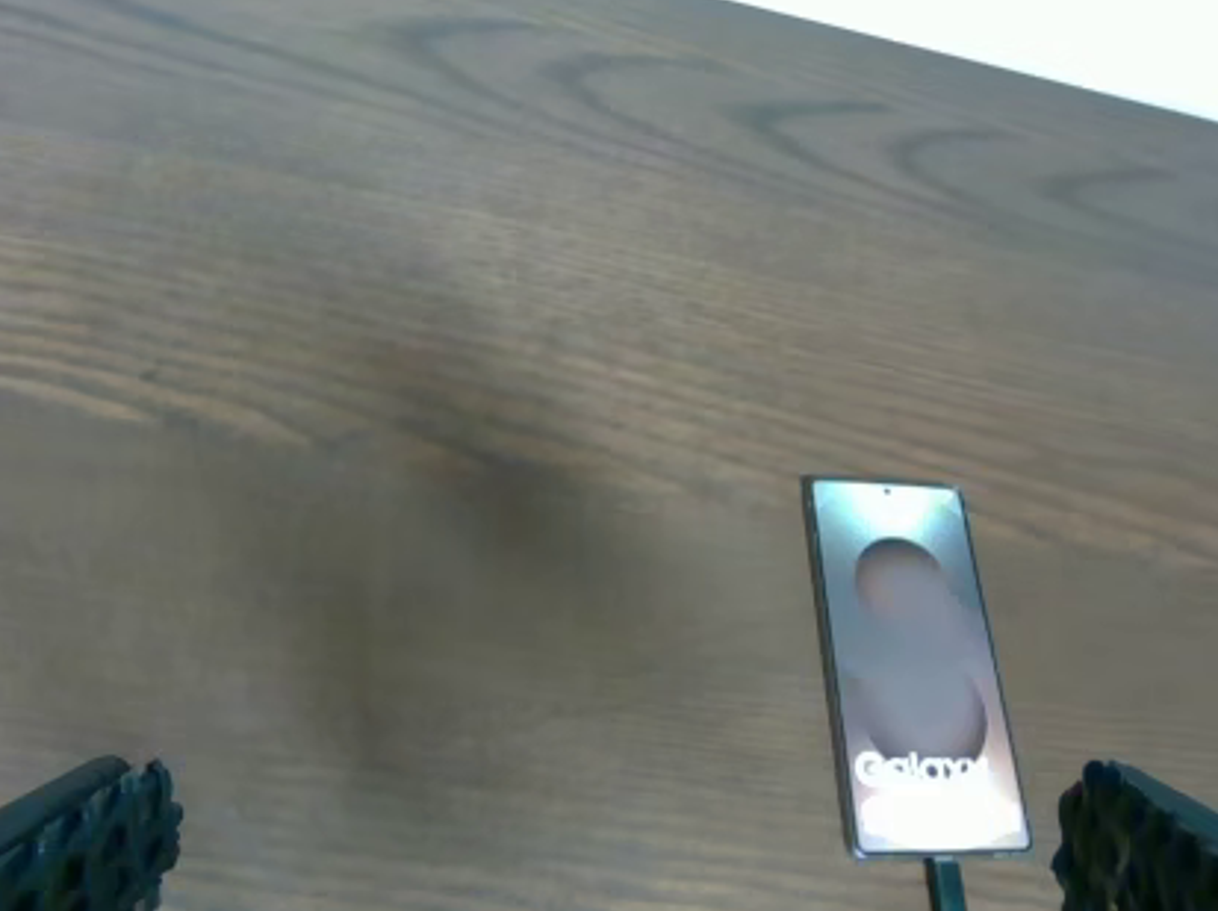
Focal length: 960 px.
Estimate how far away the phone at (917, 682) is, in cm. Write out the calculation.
True span ~ 16.0 cm
Opposite edges: (892, 482), (940, 853)
Apparent span = sqrt((940 - 892)**2 + (853 - 482)**2) = 374 px
Depth = focal length * true span / apparent span = 960 * 16.0 / 374 = 41.1 cm
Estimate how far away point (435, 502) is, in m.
0.393
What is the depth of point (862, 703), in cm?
39.2
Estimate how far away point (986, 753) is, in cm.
39.5
